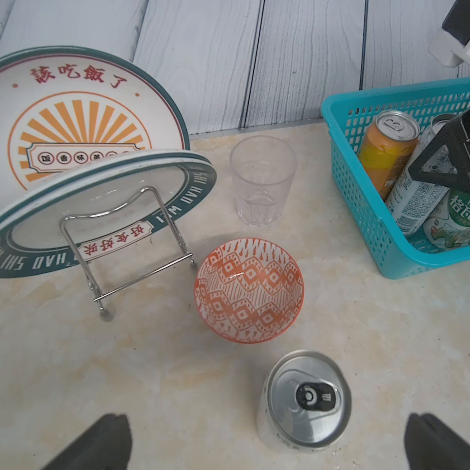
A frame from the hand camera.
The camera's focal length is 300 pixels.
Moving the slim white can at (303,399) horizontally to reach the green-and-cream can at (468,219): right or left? right
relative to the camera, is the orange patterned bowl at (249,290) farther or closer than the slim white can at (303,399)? farther
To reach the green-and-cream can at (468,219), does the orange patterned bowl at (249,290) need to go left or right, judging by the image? right
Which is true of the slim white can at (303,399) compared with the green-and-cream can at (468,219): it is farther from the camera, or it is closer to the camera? closer
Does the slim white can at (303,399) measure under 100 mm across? yes
